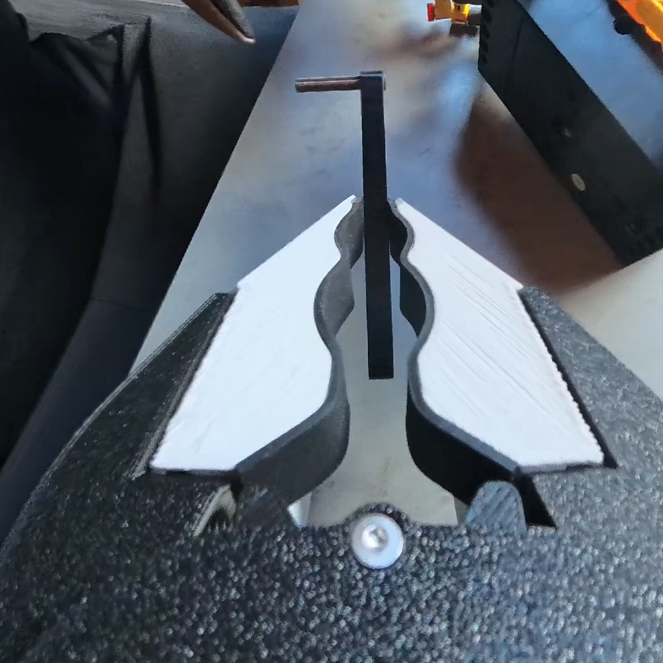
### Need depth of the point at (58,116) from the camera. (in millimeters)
Around 277 millimeters.

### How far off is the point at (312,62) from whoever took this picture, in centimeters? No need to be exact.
Around 20 centimeters.

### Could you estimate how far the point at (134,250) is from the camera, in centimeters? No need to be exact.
Around 29 centimeters.

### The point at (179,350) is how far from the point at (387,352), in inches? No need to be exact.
Around 3 inches.

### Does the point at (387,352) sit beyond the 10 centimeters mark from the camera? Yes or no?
Yes.

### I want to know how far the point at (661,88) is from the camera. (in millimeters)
Around 108 millimeters.

